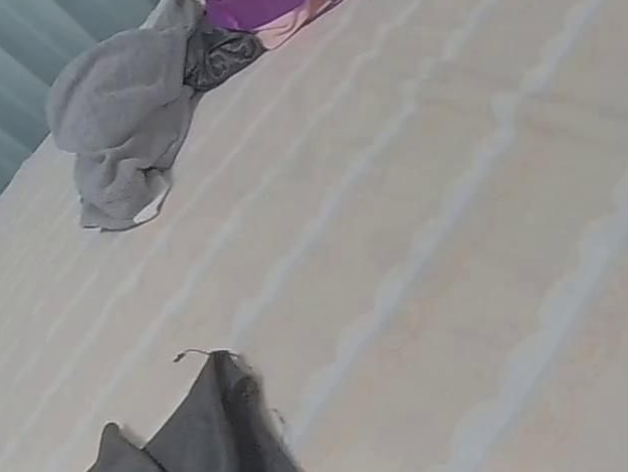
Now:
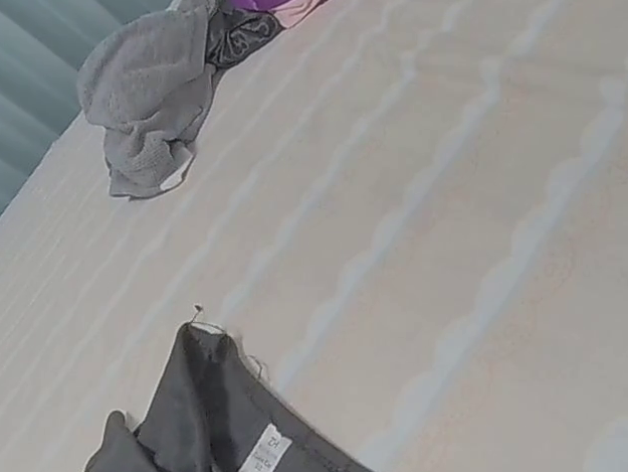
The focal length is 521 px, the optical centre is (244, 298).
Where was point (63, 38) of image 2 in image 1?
[40, 56]
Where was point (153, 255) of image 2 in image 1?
[127, 297]
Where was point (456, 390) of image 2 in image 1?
out of view
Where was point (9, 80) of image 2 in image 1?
out of view
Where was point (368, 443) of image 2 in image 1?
out of view
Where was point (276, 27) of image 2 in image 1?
[258, 48]
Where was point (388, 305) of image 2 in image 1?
[396, 380]
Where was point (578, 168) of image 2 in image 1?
[613, 228]
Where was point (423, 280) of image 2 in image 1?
[437, 353]
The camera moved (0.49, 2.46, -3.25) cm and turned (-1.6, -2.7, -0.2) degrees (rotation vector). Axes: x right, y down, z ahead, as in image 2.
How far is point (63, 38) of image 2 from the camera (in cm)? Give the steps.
Same point in image 1: (40, 56)
Lens distortion: too large to triangulate
Depth ~ 147.0 cm
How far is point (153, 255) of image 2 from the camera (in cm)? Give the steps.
Same point in image 1: (127, 297)
Lens distortion: small
Without the rotation = (127, 297) rotated by (1.6, 2.7, 0.2) degrees = (153, 282)
Shift in y = 282 - 255 = 27 px
Pixels from centre = 282 - 298 = -16 px
Depth = (focal length * move down - pixels from centre * move ahead) / shift = (521 * 2.46 - (-16) * (-3.25)) / 27 = (1281.66 - 52) / 27 = 1229.66 / 27 = 45.5 cm
